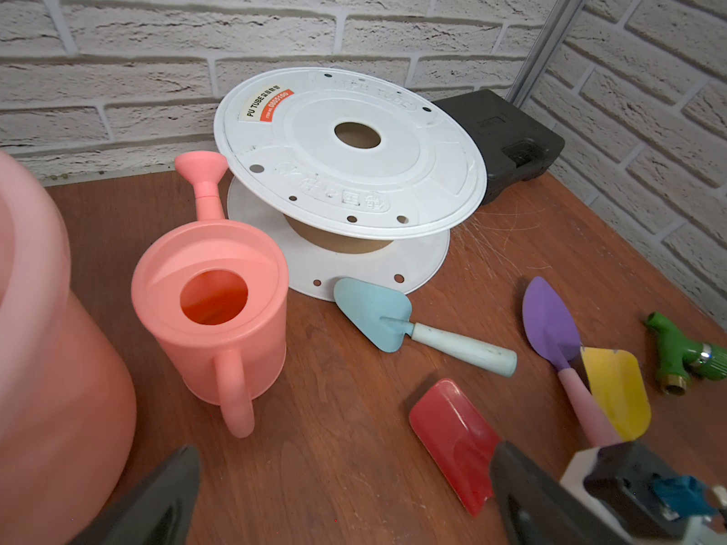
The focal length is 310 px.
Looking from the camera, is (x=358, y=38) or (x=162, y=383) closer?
(x=162, y=383)

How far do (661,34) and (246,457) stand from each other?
749 millimetres

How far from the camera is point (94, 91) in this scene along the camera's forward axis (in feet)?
1.098

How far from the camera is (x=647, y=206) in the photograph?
1.769ft

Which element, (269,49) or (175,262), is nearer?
(175,262)

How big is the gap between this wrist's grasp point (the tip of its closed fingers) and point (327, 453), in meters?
0.188

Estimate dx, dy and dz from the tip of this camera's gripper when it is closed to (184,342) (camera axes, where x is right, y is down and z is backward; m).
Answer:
(-0.096, -0.016, -0.073)

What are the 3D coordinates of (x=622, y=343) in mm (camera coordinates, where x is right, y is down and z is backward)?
(323, 84, -400)

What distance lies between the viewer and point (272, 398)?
0.269m

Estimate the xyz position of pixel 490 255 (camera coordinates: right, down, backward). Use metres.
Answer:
(0.174, -0.021, -0.435)

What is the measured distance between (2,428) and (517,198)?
1.934ft

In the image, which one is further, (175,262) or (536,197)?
(536,197)

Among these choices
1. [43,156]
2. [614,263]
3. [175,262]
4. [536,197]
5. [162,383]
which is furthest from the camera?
[536,197]

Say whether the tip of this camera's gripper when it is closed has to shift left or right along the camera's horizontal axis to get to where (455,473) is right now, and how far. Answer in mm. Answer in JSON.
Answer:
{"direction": "right", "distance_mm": 82}

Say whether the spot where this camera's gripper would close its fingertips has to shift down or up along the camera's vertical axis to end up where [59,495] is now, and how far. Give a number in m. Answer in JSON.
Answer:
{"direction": "down", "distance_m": 0.052}

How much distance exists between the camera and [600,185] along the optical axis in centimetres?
58.9

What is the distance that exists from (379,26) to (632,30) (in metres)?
0.403

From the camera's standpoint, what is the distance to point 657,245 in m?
0.538

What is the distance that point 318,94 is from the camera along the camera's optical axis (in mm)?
372

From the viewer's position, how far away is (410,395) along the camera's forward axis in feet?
0.984

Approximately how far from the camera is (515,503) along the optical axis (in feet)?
0.275

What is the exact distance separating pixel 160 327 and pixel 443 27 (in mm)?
551

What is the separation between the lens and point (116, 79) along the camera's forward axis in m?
0.337

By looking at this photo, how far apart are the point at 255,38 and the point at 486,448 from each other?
0.491m

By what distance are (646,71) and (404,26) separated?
383 mm

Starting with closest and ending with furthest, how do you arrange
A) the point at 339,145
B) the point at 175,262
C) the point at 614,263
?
1. the point at 175,262
2. the point at 339,145
3. the point at 614,263

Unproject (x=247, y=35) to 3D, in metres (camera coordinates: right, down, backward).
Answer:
(-0.140, -0.267, -0.368)
